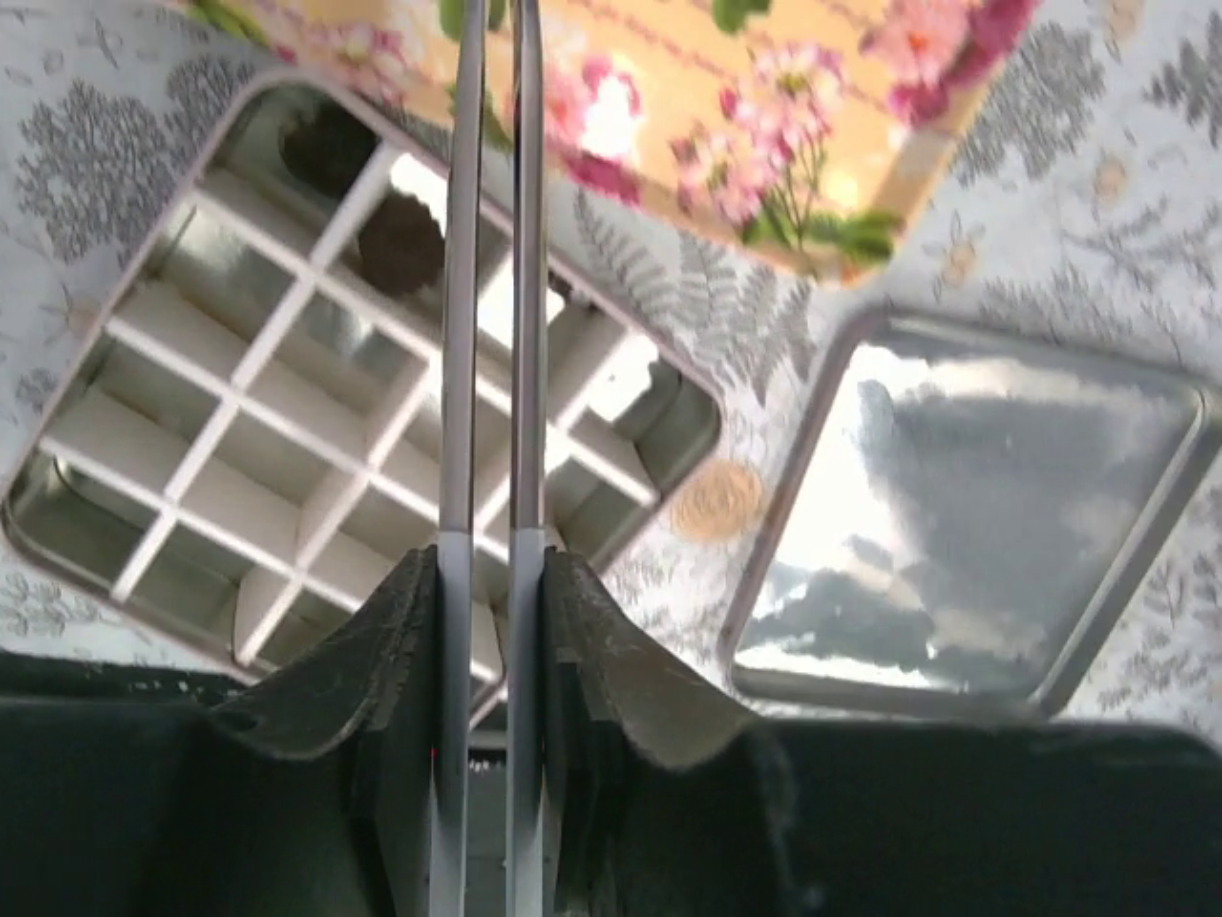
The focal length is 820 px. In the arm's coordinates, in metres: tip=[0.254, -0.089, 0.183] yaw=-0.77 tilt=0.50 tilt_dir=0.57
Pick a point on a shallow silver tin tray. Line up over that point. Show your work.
Shallow silver tin tray: at (1003, 457)
Going straight down, the gripper lands at: (447, 342)
Offset right in the picture ≈ 0.240 m
Offset up in the picture ≈ -0.057 m
Picture right, in the arm's axes = (cos(yaw), sin(yaw)) = (cos(-0.77), sin(-0.77)) = (0.718, -0.696)
Picture up, in the arm's axes = (-sin(yaw), cos(yaw)) = (0.696, 0.718)
Move = offset right × picture right + offset up × picture up = 0.240 × (0.718, -0.696) + (-0.057) × (0.696, 0.718) = (0.133, -0.208) m
Goal = tip + move = (0.254, -0.089) + (0.133, -0.208) = (0.387, -0.297) m
Distance to move = √(0.133² + (-0.208)²) = 0.247 m
Lined up before the move (within 0.02 m)? 0.247 ≥ 0.02, so no
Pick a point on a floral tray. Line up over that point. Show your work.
Floral tray: at (766, 123)
Going straight down, the gripper lands at: (447, 342)
Offset right in the picture ≈ 0.113 m
Offset up in the picture ≈ 0.077 m
Picture right, in the arm's axes = (cos(yaw), sin(yaw)) = (cos(-0.77), sin(-0.77)) = (0.718, -0.696)
Picture up, in the arm's axes = (-sin(yaw), cos(yaw)) = (0.696, 0.718)
Move = offset right × picture right + offset up × picture up = 0.113 × (0.718, -0.696) + 0.077 × (0.696, 0.718) = (0.135, -0.023) m
Goal = tip + move = (0.254, -0.089) + (0.135, -0.023) = (0.389, -0.112) m
Distance to move = √(0.135² + (-0.023)²) = 0.137 m
Lined up before the move (within 0.02 m)? 0.137 ≥ 0.02, so no
